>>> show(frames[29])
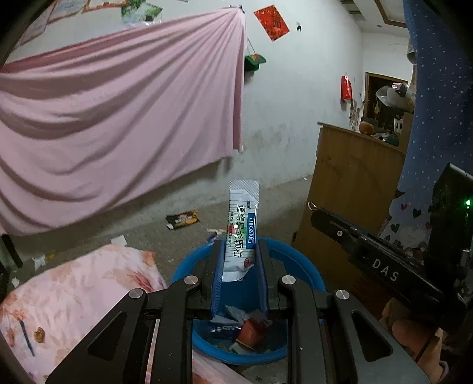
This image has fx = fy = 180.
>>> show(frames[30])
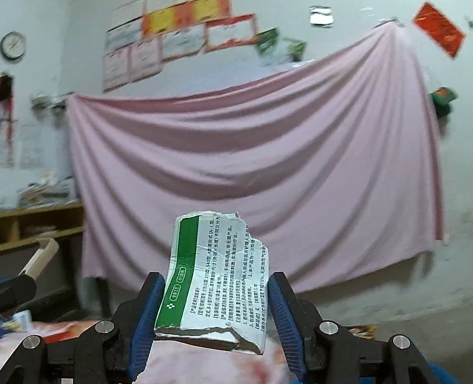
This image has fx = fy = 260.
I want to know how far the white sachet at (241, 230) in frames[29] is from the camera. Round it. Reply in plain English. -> From the lens, the white sachet at (241, 230) in frames[29] is about 5 inches away.
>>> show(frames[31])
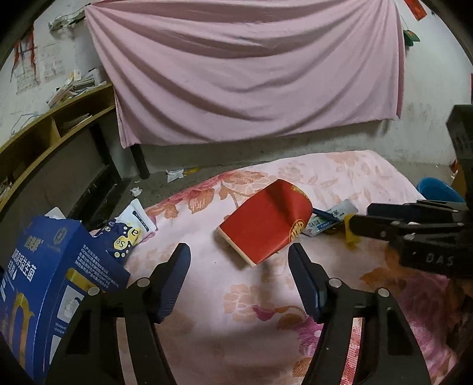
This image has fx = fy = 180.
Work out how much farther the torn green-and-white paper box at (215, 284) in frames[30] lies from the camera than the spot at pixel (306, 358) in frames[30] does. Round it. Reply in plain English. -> The front-to-back separation from the spot at pixel (306, 358) in frames[30] back to the torn green-and-white paper box at (215, 284) in frames[30] is 2 inches.
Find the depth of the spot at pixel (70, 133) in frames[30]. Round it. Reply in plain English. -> The range from the camera to the spot at pixel (70, 133) in frames[30] is 47 inches.
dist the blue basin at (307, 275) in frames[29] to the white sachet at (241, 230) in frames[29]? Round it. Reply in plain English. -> The blue basin at (307, 275) in frames[29] and the white sachet at (241, 230) in frames[29] sit about 10 inches from each other.
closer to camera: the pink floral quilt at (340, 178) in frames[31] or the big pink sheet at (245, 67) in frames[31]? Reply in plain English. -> From the camera's viewpoint, the closer of the pink floral quilt at (340, 178) in frames[31] and the big pink sheet at (245, 67) in frames[31] is the pink floral quilt.
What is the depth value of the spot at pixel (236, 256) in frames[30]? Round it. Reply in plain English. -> The estimated depth of the spot at pixel (236, 256) in frames[30] from the camera is 5 inches.
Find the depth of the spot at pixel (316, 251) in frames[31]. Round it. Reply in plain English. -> The spot at pixel (316, 251) in frames[31] has a depth from the camera of 6 inches.
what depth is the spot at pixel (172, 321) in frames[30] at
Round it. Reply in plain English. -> The depth at the spot at pixel (172, 321) in frames[30] is 4 inches.
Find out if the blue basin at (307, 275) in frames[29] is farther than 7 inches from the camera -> Yes
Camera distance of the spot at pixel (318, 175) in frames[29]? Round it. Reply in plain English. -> The distance from the camera to the spot at pixel (318, 175) in frames[29] is 28 inches.
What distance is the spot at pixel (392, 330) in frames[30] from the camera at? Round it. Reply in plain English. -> Along the camera's viewing axis, the spot at pixel (392, 330) in frames[30] is 37 inches out.
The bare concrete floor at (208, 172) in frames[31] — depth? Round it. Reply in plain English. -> The bare concrete floor at (208, 172) in frames[31] lies at roughly 44 inches from the camera.
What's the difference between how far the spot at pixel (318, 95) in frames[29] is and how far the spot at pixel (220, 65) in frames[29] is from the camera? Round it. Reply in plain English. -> The difference in camera distance, the spot at pixel (318, 95) in frames[29] minus the spot at pixel (220, 65) in frames[29], is 30 inches.
